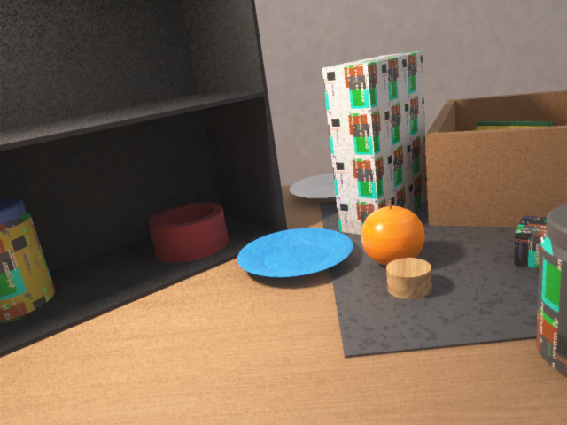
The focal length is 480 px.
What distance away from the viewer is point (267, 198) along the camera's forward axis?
0.67m

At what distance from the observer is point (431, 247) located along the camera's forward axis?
22.29 inches

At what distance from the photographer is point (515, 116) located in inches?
31.63

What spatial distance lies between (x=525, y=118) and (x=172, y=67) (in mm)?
580

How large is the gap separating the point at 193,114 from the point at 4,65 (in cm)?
25.7

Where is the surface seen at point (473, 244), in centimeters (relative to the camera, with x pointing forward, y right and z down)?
(55.8, 22.2, 3.8)

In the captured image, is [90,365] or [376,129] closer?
[90,365]

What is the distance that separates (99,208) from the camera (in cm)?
67.6

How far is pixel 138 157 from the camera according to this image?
69.7 cm

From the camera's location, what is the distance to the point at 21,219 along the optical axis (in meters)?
0.52

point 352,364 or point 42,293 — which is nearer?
point 352,364

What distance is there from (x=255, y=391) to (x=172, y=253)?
0.29 metres

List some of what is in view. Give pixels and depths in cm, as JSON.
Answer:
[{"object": "cylinder", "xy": [408, 278], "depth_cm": 45.6}, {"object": "box", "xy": [376, 135], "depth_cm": 57.7}, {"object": "plate", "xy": [295, 252], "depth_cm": 59.6}]

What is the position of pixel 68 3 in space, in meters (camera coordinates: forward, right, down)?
(0.606, -0.273, -0.265)

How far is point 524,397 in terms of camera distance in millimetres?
329

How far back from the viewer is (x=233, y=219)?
2.474 ft

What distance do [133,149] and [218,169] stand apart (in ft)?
0.44

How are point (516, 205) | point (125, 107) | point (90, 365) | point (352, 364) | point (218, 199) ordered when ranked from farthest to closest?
1. point (218, 199)
2. point (125, 107)
3. point (516, 205)
4. point (90, 365)
5. point (352, 364)
